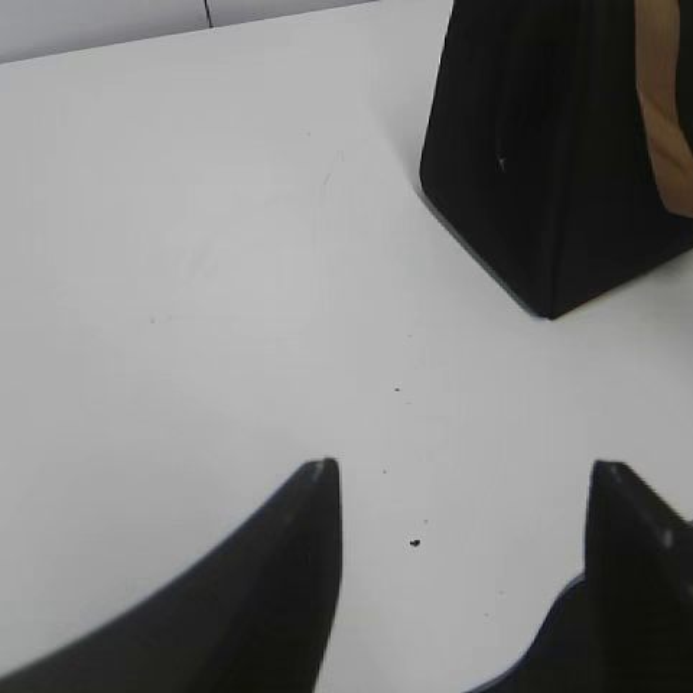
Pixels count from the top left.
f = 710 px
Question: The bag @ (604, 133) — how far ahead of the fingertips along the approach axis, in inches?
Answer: Around 10.0 inches

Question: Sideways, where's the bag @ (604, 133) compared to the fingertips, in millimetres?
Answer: Right by 69 millimetres

